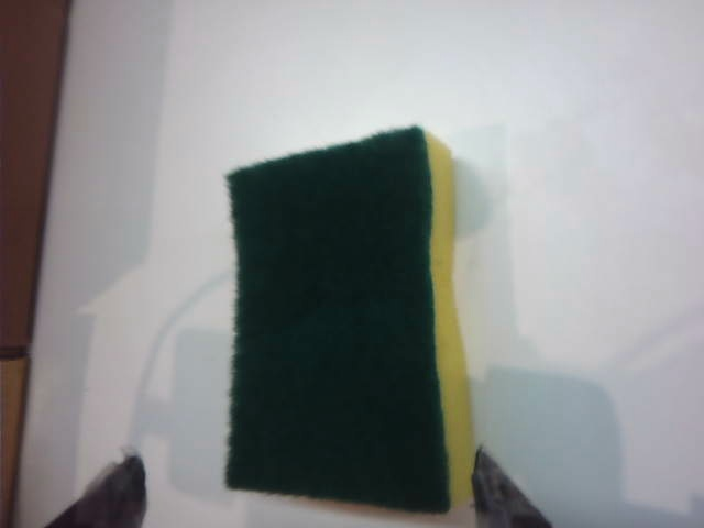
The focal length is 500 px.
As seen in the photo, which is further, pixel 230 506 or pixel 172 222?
pixel 172 222

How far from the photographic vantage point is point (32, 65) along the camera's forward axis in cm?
25.4

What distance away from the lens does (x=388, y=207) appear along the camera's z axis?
0.144m

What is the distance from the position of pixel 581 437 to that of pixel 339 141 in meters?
0.126

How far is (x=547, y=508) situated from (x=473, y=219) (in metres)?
0.087

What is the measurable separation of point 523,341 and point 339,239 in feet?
0.206

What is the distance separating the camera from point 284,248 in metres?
0.159

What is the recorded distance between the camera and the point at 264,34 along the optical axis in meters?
0.212

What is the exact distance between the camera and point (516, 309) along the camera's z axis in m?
0.151

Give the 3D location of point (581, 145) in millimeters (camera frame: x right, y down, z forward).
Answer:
(66, -35, 149)

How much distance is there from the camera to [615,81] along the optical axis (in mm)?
147

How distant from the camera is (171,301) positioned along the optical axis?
0.713 feet

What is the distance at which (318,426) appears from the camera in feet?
0.477

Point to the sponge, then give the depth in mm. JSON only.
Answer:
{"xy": [342, 331], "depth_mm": 147}

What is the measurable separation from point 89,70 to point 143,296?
0.427ft

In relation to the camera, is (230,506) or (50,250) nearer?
(230,506)

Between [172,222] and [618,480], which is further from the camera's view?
[172,222]

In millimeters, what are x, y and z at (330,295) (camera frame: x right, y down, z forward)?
(-8, 10, 150)
